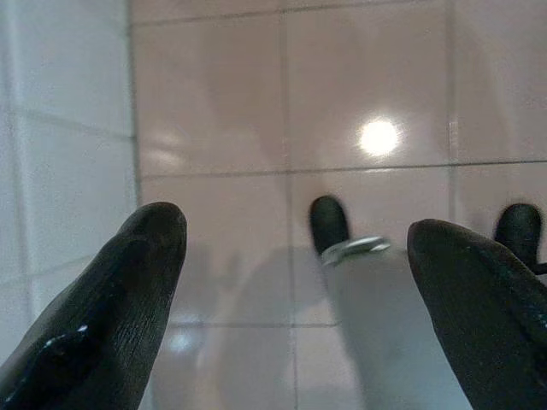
Using depth, how far is the surface at (517, 307) from the surface at (420, 211)?
A) 58.4 cm B) 94.4 cm
A

Looking at this photo, what's the depth of the surface at (496, 178)?
A) 36.8 cm B) 59.3 cm C) 22.8 cm
B

What's the 3D distance the surface at (408, 53) to the surface at (496, 178)?
A) 26.3 cm B) 44.9 cm
A

